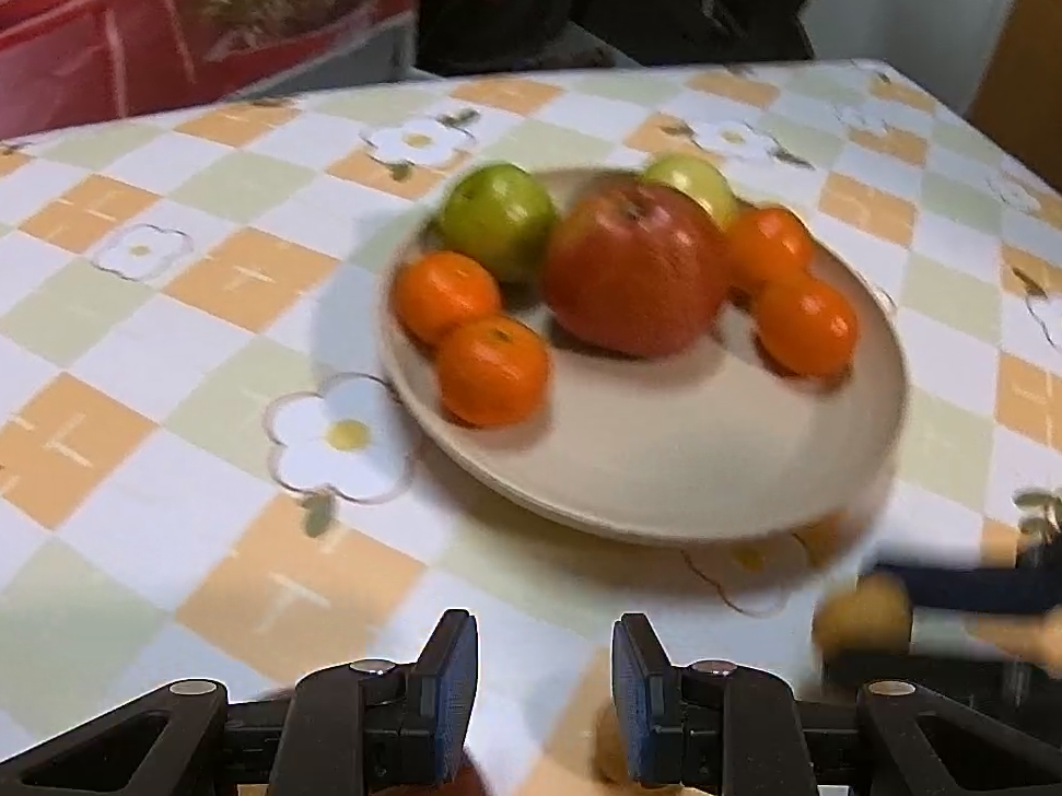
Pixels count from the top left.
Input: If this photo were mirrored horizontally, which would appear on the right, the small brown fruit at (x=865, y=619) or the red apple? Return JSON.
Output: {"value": "the red apple"}
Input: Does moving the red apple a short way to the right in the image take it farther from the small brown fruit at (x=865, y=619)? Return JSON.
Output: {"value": "no"}
